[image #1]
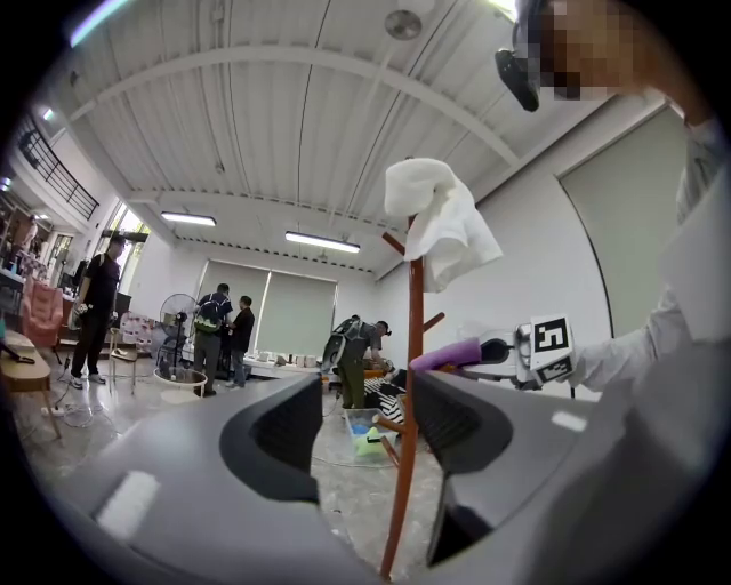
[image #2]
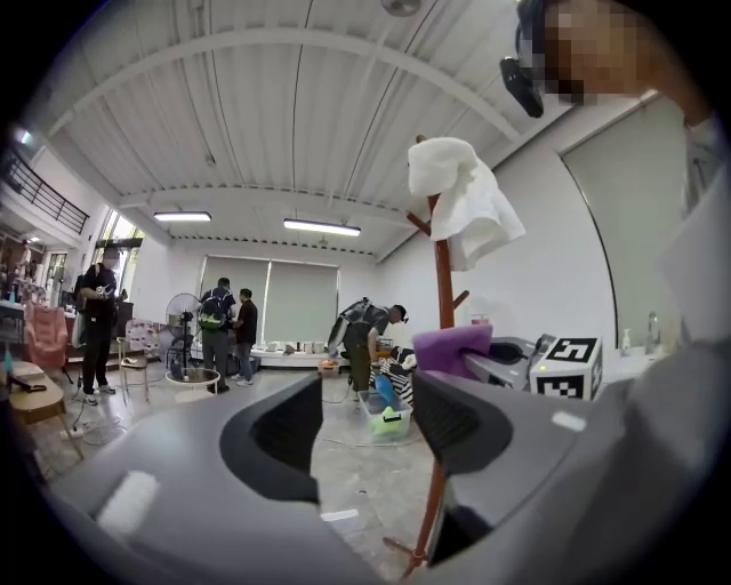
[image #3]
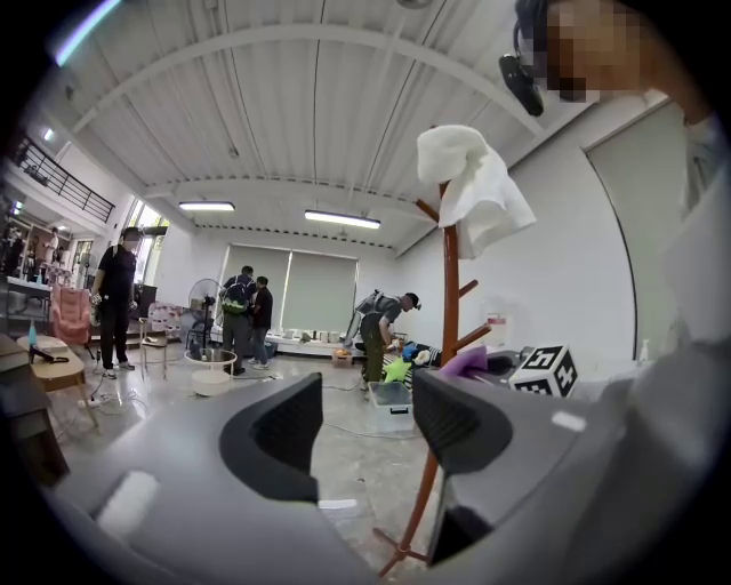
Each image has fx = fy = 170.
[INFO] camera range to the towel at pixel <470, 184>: 0.29 m
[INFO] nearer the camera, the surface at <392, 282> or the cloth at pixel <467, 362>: the cloth at pixel <467, 362>
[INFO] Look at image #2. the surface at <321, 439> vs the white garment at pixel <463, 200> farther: the surface at <321, 439>
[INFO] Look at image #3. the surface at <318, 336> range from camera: 3.85 m
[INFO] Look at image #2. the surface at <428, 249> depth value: 2.72 m
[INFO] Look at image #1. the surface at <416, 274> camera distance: 0.39 m
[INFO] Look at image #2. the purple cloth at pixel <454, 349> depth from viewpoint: 0.25 m
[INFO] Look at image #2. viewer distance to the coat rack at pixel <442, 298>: 0.36 m
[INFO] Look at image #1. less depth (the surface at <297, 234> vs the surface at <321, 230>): the surface at <297, 234>
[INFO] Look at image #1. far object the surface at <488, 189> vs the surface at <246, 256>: the surface at <246, 256>
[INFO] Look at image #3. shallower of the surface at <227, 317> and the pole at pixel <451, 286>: the pole at pixel <451, 286>
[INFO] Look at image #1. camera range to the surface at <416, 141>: 1.32 m
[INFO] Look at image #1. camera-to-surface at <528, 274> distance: 1.21 m
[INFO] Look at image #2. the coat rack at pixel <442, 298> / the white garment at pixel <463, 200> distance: 0.21 m
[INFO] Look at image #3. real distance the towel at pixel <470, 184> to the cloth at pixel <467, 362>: 0.35 m
